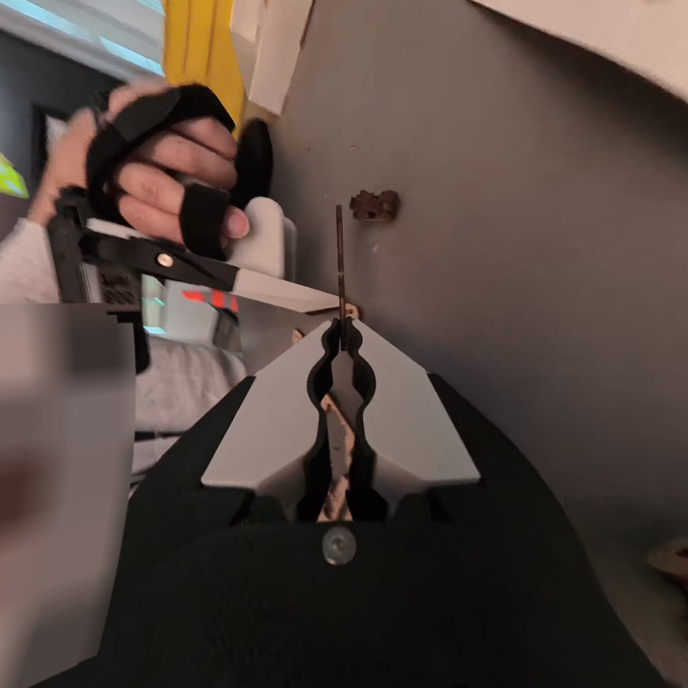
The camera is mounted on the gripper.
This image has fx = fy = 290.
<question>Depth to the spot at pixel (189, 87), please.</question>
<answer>161 millimetres</answer>
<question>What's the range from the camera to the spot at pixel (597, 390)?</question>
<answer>81 millimetres</answer>
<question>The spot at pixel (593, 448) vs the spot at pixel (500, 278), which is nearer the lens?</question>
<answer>The spot at pixel (593, 448)</answer>
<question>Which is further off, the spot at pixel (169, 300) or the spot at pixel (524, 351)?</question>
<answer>The spot at pixel (169, 300)</answer>
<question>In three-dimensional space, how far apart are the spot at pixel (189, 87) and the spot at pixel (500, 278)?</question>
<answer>194 millimetres</answer>
